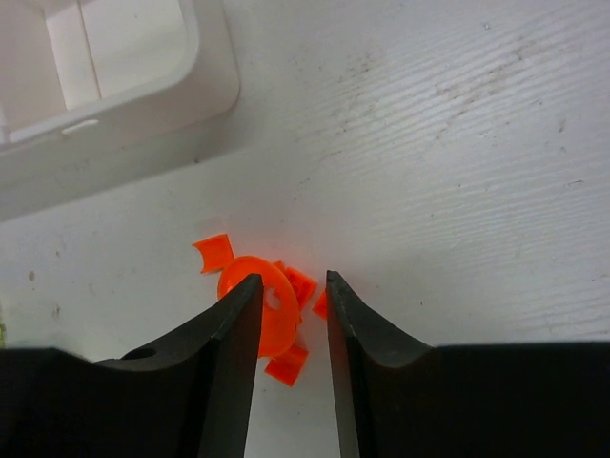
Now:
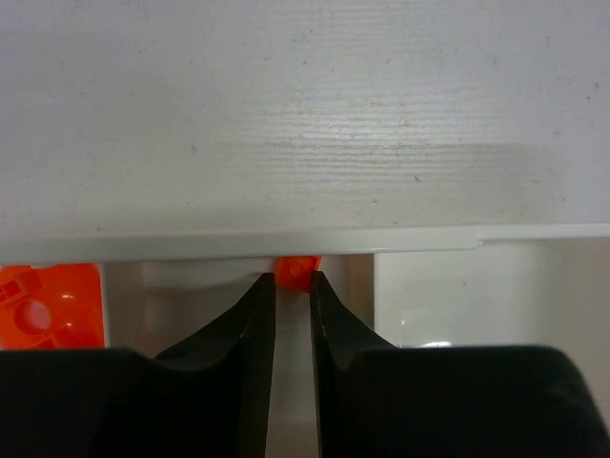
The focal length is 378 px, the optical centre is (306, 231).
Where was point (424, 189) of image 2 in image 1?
out of view
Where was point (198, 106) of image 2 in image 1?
out of view
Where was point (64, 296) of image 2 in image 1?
out of view
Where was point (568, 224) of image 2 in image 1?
out of view
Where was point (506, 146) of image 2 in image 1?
out of view
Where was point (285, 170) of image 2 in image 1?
out of view
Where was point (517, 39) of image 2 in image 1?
out of view
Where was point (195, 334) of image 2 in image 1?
on the gripper
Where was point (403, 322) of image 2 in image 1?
[100, 61]
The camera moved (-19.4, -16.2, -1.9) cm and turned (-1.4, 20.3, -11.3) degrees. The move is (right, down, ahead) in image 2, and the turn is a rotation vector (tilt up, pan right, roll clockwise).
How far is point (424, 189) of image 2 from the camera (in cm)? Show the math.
In image 1: out of view, so can't triangulate
Estimated depth: about 16.6 cm
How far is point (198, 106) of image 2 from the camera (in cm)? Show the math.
In image 1: out of view, so can't triangulate
Estimated depth: about 15.2 cm
